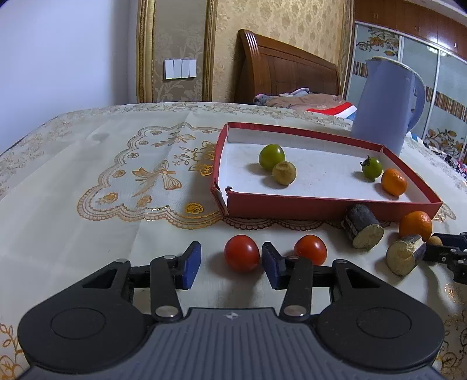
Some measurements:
### If the red tomato at (240, 251) tows the orange at (393, 181) behind it, which way is the pair heading in the image, right or left?
left

### If a ripple spread out evenly in all directions from the camera, which object would it pass second, the red tomato at (240, 251) or the orange at (393, 181)?
the orange

### If the green tomato at (271, 155) were slid straight toward the orange at (393, 181), would it move left or right across the image?
right

